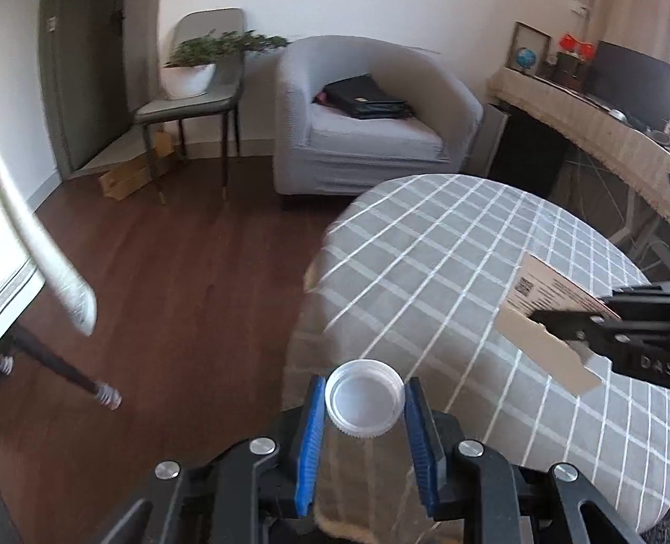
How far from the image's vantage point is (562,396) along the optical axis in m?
0.189

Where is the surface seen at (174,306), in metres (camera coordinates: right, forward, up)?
(-0.478, 0.880, -0.090)

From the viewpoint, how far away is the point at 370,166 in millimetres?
1082

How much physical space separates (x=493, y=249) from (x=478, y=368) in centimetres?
15.8

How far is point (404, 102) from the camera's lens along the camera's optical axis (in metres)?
1.172

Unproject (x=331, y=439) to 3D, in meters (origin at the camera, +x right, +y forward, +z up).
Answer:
(-0.004, 0.205, -0.116)

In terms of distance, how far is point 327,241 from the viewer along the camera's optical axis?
294 mm

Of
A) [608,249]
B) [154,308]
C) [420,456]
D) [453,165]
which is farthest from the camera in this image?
[453,165]

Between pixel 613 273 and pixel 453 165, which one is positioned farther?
pixel 453 165

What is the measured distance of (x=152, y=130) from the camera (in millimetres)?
1454

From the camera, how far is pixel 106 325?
80.3 cm

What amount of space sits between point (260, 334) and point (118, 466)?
20.28 inches

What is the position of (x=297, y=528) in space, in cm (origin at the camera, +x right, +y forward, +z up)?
(-8.4, 46.8, -47.8)

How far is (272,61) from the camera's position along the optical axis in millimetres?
1288

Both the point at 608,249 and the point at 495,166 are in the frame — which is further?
the point at 495,166

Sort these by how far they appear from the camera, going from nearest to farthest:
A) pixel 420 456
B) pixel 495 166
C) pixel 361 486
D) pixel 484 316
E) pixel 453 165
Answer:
pixel 420 456 → pixel 361 486 → pixel 484 316 → pixel 453 165 → pixel 495 166

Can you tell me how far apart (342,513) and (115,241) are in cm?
127.6

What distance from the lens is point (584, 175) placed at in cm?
127.4

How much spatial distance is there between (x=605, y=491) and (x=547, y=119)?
1.424m

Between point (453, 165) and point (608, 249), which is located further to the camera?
point (453, 165)

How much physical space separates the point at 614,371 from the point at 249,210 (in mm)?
1265

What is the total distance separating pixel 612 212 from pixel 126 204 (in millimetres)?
2263

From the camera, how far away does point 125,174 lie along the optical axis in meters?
1.354
